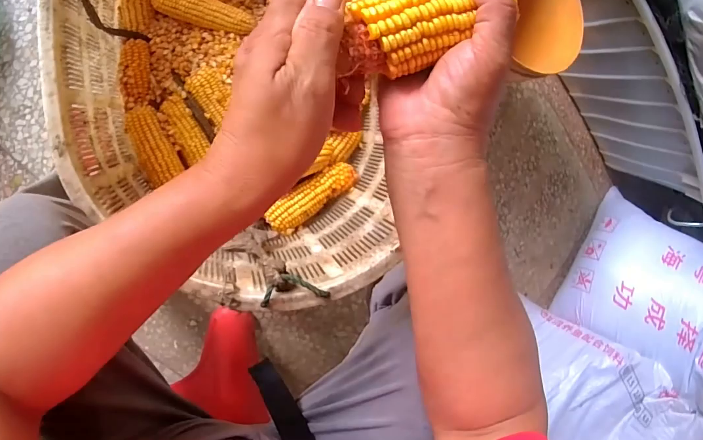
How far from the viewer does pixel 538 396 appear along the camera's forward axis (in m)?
0.263

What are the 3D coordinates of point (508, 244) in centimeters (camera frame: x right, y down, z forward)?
(38.4, 4.7, 91.8)

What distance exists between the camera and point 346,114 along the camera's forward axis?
0.785ft

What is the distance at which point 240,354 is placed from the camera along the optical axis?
59.5 centimetres

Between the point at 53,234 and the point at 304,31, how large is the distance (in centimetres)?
21.5

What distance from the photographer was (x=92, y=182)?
36.3 cm

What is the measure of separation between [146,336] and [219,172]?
626 mm

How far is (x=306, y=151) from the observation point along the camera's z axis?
201 mm

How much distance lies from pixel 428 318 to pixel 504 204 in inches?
28.05

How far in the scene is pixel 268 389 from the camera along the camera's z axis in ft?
1.434

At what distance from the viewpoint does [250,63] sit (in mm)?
189

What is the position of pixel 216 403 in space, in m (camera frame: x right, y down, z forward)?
(-0.175, 0.248, 0.481)

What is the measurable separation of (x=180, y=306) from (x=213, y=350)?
0.477 ft

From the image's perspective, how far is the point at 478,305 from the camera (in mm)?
239

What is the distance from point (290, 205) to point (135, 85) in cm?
28.6

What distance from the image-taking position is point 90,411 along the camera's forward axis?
246 mm

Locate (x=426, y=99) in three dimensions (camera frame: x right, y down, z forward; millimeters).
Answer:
(45, -68, 219)
